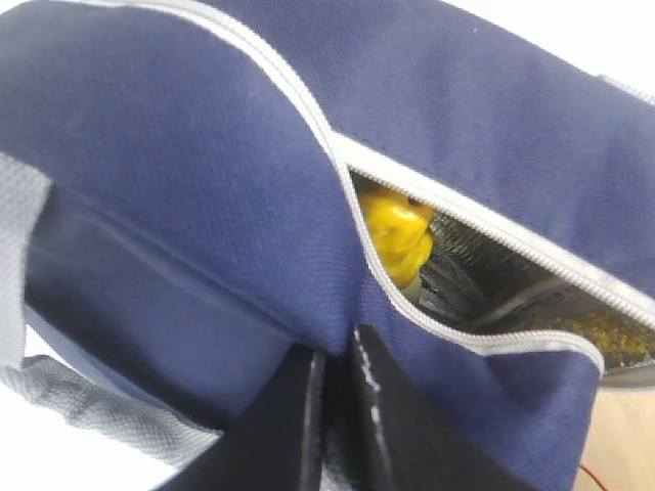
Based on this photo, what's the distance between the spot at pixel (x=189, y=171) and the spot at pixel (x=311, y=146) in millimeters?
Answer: ~26 millimetres.
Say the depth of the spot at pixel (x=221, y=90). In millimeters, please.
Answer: ~96 millimetres.
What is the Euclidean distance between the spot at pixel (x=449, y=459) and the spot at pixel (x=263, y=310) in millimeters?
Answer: ~44 millimetres.
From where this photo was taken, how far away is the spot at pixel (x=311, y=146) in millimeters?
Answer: ~103 millimetres.
